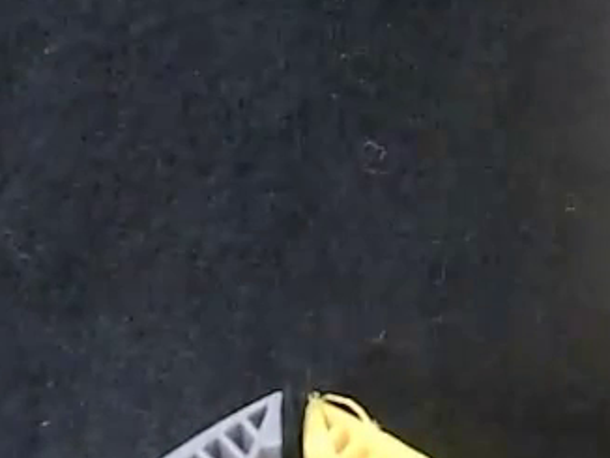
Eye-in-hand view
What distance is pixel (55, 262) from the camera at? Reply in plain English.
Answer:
Depth: 15.0 cm.
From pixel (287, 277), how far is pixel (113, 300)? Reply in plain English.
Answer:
They're about 3.0 cm apart.
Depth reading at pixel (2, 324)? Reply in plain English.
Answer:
Maybe 14.8 cm.
